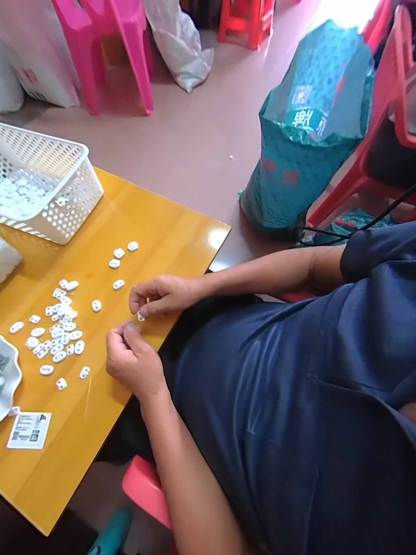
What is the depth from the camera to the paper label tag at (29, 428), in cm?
34.5
